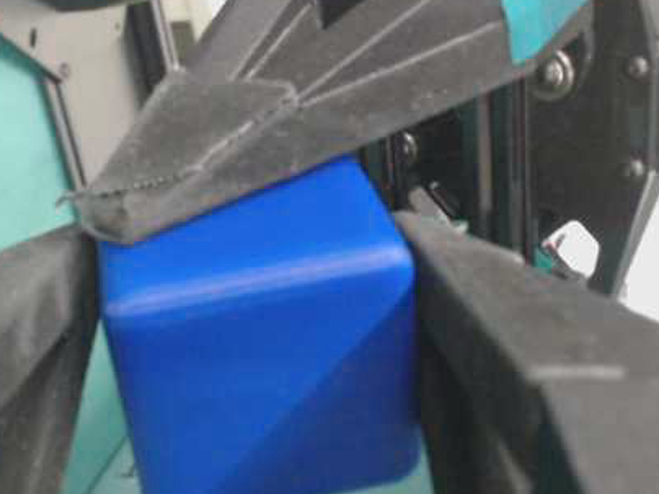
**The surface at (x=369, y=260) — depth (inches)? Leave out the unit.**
5.1

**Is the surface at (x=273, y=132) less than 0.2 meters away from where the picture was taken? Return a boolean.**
true

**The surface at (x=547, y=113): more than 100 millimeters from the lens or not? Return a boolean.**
true

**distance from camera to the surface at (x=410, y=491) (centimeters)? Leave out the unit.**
67.0

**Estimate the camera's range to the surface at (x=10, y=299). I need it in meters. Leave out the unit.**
0.113

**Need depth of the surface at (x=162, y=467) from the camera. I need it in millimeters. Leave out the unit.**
134

